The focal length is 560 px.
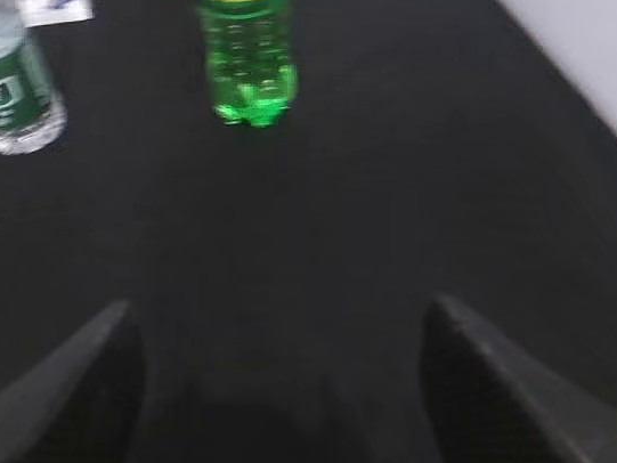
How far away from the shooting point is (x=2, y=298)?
8.94 inches

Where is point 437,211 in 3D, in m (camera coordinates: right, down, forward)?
(0.059, -0.009, 0.257)

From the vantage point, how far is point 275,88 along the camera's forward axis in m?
0.277

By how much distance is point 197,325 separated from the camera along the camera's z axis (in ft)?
0.729

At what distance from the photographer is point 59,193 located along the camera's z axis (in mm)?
261

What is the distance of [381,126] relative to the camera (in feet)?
0.953

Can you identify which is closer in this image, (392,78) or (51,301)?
(51,301)

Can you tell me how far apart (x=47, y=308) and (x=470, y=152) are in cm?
20.6

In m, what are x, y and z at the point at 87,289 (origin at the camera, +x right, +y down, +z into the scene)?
(-0.092, 0.024, 0.231)

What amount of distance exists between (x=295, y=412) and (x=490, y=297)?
0.303 feet

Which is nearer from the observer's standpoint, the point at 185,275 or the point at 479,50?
the point at 185,275

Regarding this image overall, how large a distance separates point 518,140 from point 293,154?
112 mm

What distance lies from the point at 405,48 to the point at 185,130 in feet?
0.452

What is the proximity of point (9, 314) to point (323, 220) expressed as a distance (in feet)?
0.445

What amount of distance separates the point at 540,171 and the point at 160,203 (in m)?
0.181

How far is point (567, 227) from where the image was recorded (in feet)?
0.830

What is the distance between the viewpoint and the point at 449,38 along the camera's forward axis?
334 mm

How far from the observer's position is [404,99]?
30.2 centimetres

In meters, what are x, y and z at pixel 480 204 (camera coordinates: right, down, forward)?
(0.079, -0.012, 0.260)

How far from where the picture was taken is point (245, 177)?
26.9 cm
